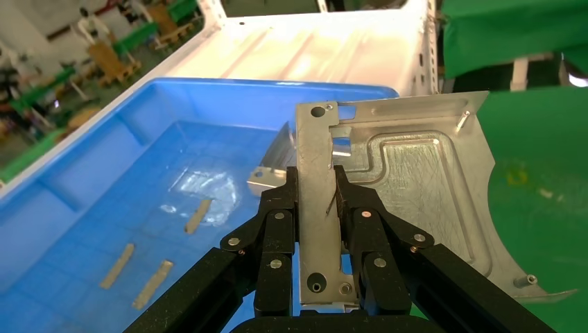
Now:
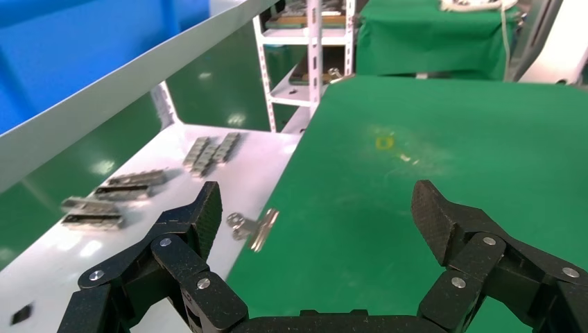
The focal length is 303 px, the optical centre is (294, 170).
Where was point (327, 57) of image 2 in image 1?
hidden
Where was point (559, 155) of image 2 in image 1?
out of view
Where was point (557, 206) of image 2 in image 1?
out of view
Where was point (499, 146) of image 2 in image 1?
out of view
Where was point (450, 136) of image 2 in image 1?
out of view
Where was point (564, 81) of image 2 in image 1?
out of view
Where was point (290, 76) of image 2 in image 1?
hidden
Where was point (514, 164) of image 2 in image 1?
out of view
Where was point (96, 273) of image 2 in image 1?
on the gripper
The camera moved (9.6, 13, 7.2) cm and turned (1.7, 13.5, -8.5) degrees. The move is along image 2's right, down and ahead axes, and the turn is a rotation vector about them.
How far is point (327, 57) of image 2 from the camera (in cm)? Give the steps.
Match in image 1: hidden, so can't triangulate
Depth: about 166.2 cm
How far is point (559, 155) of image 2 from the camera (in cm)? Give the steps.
Match in image 1: out of view, so can't triangulate
Depth: about 48.8 cm
